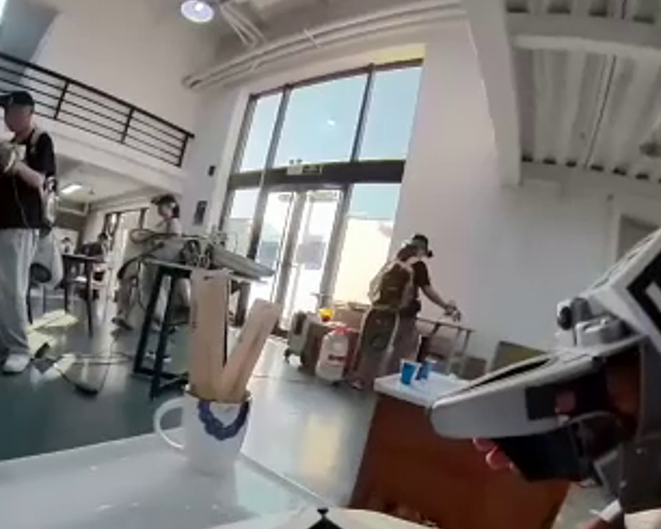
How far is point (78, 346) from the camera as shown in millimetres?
2114

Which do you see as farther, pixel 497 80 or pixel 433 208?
pixel 433 208

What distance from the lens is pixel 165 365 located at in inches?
84.15

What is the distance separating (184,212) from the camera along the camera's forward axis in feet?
19.68

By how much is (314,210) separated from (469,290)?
8.543 feet

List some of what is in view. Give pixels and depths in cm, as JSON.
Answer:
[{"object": "toothbrushes", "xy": [219, 333], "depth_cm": 33.0}]

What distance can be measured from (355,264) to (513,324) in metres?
2.15

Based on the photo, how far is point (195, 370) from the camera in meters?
0.32

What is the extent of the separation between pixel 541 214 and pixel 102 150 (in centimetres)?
630.0

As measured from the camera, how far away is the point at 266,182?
550.6cm

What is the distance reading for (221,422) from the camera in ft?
0.98

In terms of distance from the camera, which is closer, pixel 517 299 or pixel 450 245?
pixel 517 299

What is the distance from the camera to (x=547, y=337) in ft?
9.27

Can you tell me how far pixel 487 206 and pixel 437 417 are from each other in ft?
12.02

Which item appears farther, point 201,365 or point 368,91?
point 368,91

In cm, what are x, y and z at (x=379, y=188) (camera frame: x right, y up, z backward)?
(65.0, 103.3, -450.5)

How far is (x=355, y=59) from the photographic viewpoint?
4867mm

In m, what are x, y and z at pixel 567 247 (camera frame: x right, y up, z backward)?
(2.339, 0.277, -2.929)
